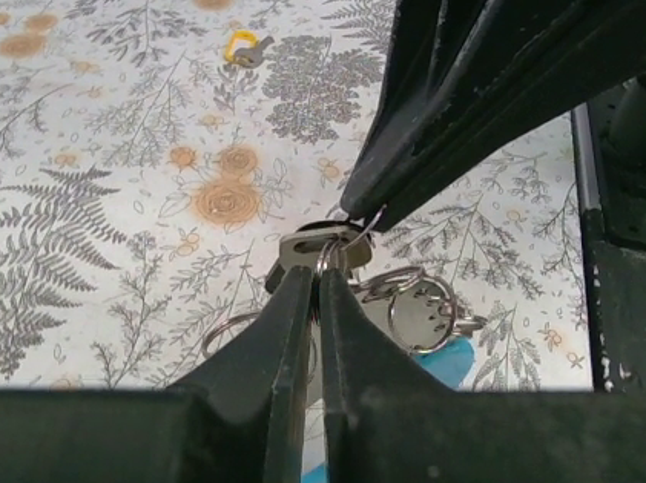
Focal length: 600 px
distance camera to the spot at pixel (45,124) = 43 cm
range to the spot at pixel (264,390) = 8 cm
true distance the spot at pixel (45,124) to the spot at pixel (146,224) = 13 cm
